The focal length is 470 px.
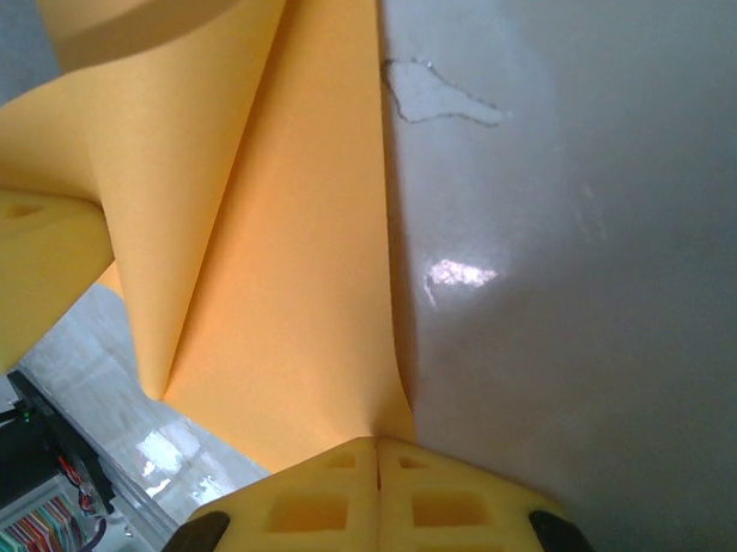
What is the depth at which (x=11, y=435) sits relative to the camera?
39.2cm

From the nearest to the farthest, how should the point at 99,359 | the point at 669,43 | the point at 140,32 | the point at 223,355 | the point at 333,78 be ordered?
the point at 669,43
the point at 333,78
the point at 140,32
the point at 223,355
the point at 99,359

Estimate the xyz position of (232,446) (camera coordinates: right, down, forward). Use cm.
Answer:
(-4.0, 5.1, 13.9)

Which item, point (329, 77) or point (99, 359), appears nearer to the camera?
point (329, 77)

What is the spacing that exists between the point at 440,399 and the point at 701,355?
3.8 centimetres

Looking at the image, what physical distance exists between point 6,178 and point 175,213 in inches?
1.70

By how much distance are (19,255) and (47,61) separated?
6.3cm

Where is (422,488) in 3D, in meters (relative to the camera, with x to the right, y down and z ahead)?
(0.008, 0.032, 0.070)

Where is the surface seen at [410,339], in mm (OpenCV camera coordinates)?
(7, 10, 73)

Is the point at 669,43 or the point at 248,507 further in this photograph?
the point at 248,507

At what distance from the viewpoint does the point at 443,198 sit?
5.9 cm

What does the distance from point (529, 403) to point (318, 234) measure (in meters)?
0.04

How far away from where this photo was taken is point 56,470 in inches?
16.02

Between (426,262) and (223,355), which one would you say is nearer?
(426,262)

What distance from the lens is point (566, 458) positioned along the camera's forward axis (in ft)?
0.20

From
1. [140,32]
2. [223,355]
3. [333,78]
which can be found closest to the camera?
[333,78]

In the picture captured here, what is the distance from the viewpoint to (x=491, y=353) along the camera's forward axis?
0.210 feet

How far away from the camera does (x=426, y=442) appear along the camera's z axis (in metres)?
0.08

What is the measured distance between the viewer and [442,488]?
2.77 inches

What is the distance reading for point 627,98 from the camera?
4.2 centimetres

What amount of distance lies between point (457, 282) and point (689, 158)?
1.18 inches

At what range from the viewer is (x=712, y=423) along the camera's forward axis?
0.05 m
